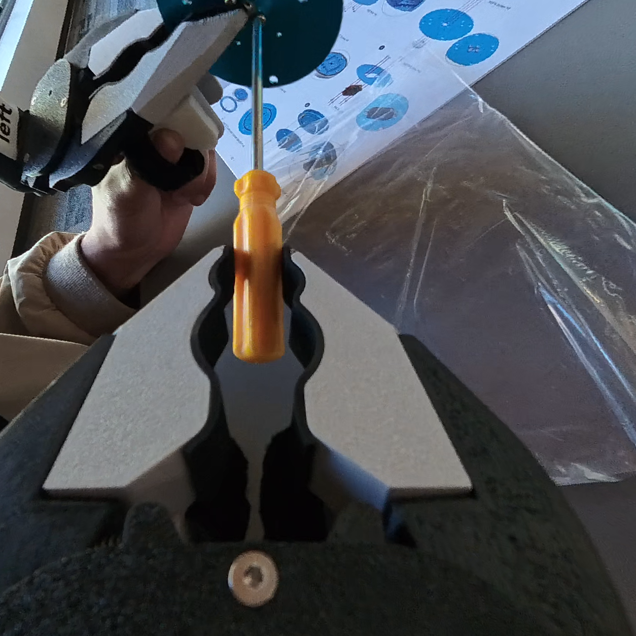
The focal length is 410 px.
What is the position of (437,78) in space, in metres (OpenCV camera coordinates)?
(0.089, -0.185, 0.321)

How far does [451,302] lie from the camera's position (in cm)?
24.3

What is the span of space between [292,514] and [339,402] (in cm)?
16.5

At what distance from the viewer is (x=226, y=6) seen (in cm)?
16.1

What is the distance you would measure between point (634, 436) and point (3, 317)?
17.02 inches

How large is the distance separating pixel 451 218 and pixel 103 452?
24.7 centimetres

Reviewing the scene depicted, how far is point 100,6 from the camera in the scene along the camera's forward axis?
2.914 metres

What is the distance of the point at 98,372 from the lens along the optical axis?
80 mm

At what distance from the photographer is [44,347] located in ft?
0.910

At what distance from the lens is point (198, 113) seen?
0.642ft

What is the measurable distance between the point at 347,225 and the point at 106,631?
0.876 ft

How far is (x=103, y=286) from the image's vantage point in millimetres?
313

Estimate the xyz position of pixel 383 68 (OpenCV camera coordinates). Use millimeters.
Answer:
(53, -212, 346)

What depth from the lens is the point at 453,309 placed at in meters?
0.241

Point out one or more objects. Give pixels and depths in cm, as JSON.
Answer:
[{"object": "screwdriver", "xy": [257, 273], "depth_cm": 13.5}, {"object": "open instruction sheet", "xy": [433, 31], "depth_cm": 34.5}]
